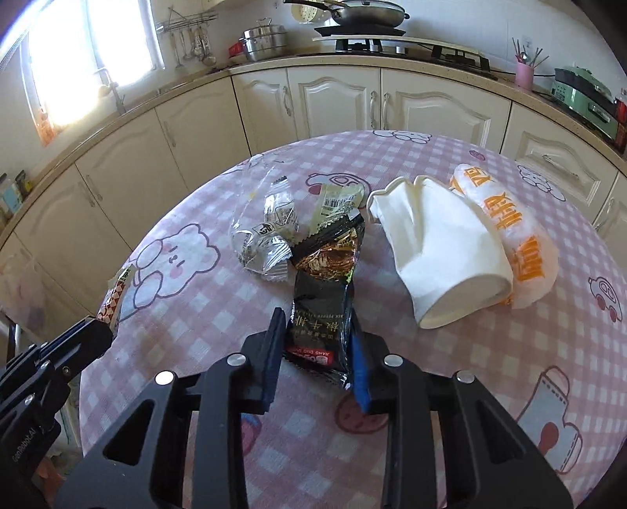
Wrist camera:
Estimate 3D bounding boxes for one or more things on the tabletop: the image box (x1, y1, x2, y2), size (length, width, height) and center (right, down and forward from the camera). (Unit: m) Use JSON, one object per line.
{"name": "crumpled white paper cup", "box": [367, 176, 513, 329], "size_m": [0.089, 0.050, 0.052], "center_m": [0.064, -0.003, 0.122]}

